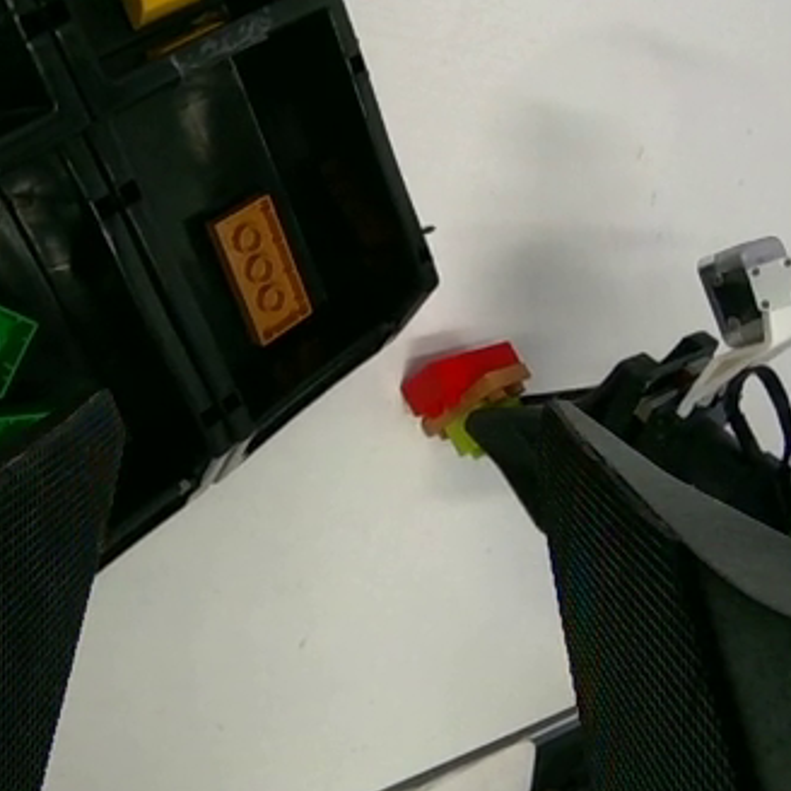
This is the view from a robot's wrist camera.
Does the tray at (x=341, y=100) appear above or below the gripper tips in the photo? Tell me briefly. The tray at (x=341, y=100) appears above the gripper tips in the photo.
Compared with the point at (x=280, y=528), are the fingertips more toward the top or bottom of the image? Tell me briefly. The fingertips are closer to the top edge than the point at (x=280, y=528).
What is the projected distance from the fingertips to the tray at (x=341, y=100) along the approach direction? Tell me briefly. Close to 9 inches.
